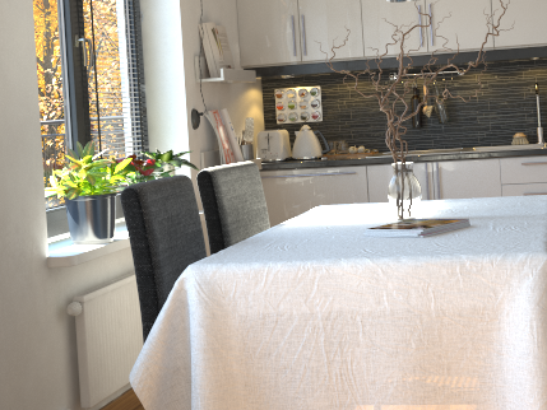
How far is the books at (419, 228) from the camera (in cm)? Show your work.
Opposite edges: (369, 227), (468, 227)
True span ≈ 29.1 cm
Span in pixels = 468 - 369 = 99 px
Focal length ≈ 1130 px
Distance from the camera = focal length * true span / span in pixels = 1130 * 29.1 / 99 = 332.2 cm
